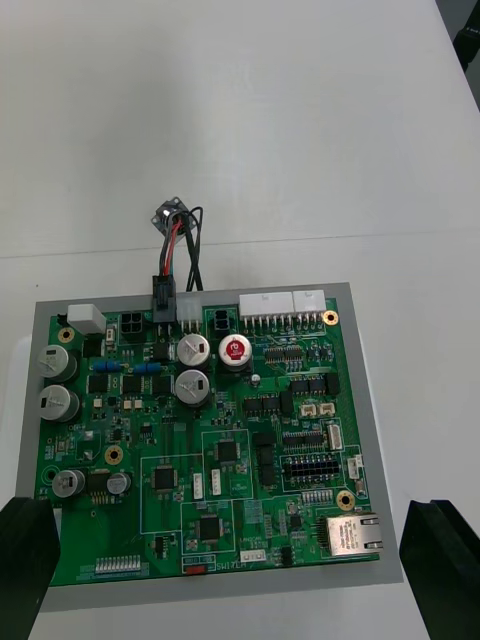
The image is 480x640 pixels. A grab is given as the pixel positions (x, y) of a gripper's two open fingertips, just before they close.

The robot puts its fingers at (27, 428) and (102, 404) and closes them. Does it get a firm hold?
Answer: Yes

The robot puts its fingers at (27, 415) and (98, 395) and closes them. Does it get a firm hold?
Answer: Yes

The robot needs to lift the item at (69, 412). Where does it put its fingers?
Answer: [[7, 422], [118, 388]]

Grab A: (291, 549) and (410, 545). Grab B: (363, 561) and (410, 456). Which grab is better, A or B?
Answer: A

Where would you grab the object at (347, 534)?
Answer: [[343, 488], [355, 575]]

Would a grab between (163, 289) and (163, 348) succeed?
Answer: No

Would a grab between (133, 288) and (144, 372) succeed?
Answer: Yes

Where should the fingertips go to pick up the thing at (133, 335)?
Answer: [[135, 300], [139, 358]]

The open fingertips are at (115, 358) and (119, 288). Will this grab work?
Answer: No

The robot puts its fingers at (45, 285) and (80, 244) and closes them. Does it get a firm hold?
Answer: No

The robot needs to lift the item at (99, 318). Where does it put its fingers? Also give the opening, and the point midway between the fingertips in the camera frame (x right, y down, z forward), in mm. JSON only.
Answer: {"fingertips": [[54, 316], [128, 325]], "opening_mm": 45, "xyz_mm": [-84, 0, 230]}

